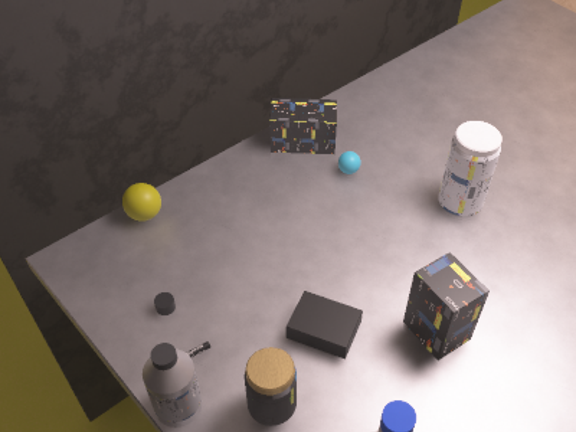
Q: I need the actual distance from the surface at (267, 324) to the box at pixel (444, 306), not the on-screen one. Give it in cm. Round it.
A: 27
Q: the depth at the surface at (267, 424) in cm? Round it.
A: 86
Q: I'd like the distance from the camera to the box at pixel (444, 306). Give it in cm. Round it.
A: 86
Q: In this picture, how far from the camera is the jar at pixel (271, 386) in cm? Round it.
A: 80
